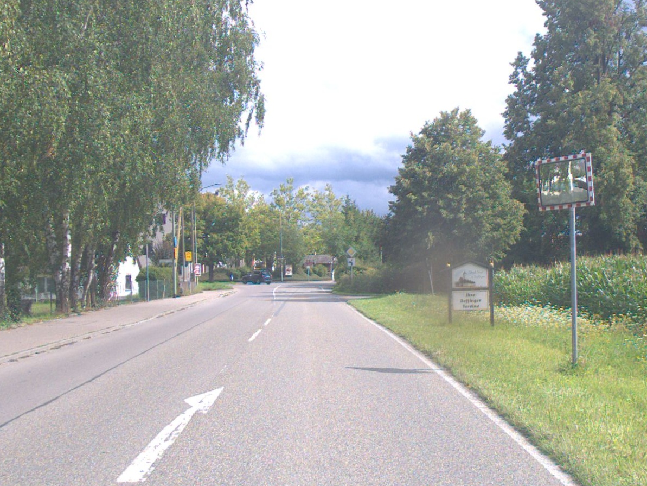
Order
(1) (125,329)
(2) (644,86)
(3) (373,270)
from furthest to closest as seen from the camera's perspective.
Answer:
(3) (373,270)
(2) (644,86)
(1) (125,329)

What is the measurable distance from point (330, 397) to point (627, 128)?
54117 millimetres

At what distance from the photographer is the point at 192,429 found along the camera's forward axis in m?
8.16

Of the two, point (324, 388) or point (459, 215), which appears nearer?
point (324, 388)

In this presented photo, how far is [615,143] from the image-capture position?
171ft

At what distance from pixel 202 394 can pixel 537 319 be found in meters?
14.2

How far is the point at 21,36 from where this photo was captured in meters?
14.5

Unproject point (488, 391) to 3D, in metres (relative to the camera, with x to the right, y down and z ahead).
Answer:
(1.93, 1.66, 10.17)

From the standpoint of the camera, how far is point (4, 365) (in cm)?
1405

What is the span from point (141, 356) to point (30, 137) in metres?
7.21

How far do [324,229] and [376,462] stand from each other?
65.6 metres

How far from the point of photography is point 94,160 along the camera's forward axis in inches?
812

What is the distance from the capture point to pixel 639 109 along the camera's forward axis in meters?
57.9

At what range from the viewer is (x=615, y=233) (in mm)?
56548

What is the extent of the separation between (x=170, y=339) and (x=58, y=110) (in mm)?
5370

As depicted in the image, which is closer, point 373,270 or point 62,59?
point 62,59

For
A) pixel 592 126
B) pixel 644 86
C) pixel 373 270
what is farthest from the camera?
pixel 373 270

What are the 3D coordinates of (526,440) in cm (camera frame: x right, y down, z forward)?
(182, 167, 773)

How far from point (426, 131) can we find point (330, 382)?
40.3m

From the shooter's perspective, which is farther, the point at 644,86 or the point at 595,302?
the point at 644,86

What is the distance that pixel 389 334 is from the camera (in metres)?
20.2

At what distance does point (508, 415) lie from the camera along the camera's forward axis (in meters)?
8.92

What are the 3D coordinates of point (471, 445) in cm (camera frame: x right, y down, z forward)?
(126, 164, 739)
